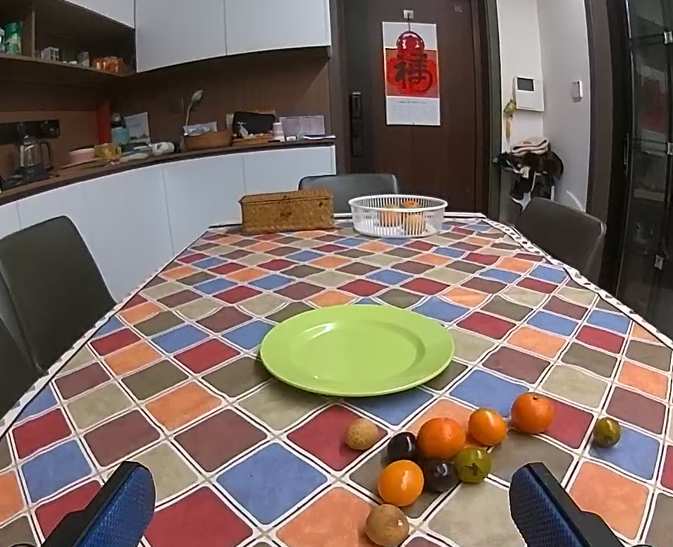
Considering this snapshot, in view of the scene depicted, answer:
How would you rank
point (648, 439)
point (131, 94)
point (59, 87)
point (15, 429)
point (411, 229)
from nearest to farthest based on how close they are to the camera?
point (648, 439)
point (15, 429)
point (411, 229)
point (59, 87)
point (131, 94)

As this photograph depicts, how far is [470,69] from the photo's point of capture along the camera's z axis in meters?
2.43

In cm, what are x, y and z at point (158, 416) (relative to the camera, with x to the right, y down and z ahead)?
(-18.1, 13.9, 39.4)

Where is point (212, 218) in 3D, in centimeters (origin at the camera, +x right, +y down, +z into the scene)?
(-64.9, -30.4, 222.0)

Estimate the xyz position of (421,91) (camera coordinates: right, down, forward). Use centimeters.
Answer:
(51.5, -113.0, 247.5)

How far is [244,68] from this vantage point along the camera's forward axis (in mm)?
2232

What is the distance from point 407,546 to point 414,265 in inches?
25.06

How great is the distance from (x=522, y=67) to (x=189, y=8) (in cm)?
188.0

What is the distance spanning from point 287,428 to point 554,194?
235.2 centimetres

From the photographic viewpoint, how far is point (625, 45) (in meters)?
1.54

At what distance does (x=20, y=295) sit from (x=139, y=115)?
68.59 inches

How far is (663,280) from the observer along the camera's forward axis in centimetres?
150.5

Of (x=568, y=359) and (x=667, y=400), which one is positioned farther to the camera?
(x=568, y=359)

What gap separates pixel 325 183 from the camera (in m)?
1.56

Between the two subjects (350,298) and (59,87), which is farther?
(59,87)

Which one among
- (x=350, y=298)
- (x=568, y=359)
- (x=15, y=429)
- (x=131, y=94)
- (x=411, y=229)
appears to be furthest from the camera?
(x=131, y=94)

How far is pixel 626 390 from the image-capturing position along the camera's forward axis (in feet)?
1.29

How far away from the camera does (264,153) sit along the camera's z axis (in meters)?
2.14

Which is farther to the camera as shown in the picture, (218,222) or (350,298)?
(218,222)

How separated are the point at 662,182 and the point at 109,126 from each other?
284.1cm

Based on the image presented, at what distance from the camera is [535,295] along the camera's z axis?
2.203ft

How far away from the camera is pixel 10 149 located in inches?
53.74

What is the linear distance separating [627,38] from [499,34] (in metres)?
0.83
